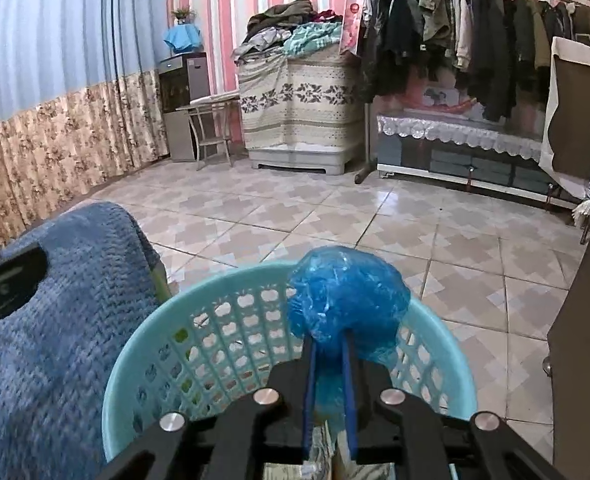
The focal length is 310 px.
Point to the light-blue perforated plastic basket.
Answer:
(207, 324)

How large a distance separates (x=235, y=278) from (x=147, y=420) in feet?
0.481

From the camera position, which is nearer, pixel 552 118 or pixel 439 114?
pixel 552 118

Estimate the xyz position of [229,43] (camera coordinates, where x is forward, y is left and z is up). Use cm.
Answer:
(228.9, 62.1, 174.7)

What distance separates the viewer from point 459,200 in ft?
5.038

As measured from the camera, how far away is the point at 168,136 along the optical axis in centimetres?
271.9

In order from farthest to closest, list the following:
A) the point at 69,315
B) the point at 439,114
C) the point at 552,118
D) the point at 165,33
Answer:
the point at 165,33 > the point at 439,114 > the point at 552,118 > the point at 69,315

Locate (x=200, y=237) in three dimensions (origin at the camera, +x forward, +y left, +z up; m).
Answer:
(1.408, 0.448, 0.014)

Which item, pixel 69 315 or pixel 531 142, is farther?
pixel 531 142

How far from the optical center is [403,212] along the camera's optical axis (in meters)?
1.446

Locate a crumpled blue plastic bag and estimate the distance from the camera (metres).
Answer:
(349,307), 0.116 metres

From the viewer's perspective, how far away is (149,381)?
0.196 meters

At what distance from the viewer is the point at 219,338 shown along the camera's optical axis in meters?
0.274

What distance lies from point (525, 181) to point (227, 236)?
1.698 m

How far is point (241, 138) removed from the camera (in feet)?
8.366

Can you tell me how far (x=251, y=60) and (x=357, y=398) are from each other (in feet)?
7.017

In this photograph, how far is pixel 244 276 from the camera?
278 mm

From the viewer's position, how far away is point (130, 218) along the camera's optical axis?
0.498 metres

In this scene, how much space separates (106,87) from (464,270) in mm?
2974
